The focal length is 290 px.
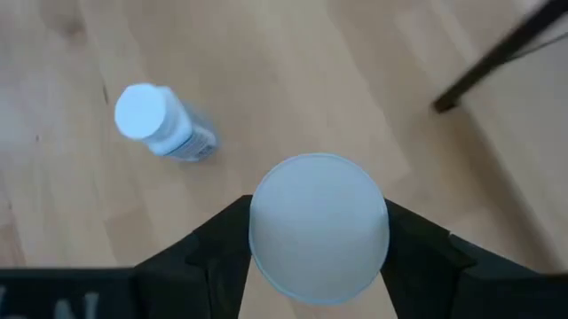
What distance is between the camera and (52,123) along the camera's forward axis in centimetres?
30.2

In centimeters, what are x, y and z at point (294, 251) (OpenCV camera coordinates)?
(0.3, 2.8, 8.8)

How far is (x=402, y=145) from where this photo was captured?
9.57 inches

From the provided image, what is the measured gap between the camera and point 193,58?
28.5 cm

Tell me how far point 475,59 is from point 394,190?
0.131 metres

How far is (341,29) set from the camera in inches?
10.41

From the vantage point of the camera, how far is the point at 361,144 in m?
0.249

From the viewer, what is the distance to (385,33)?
10.13 inches

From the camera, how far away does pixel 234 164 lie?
26.5cm

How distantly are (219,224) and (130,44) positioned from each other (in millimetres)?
297

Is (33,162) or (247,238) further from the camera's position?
(33,162)

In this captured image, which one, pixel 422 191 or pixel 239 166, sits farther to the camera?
pixel 239 166

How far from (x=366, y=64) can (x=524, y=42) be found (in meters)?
0.135

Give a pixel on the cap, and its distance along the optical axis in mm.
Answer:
(259, 232), 90 mm

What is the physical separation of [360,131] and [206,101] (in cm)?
14.7

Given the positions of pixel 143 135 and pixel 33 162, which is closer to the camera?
pixel 143 135

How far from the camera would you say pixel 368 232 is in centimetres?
8.6

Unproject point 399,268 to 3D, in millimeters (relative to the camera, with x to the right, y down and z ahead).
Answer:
(33, 31, 81)
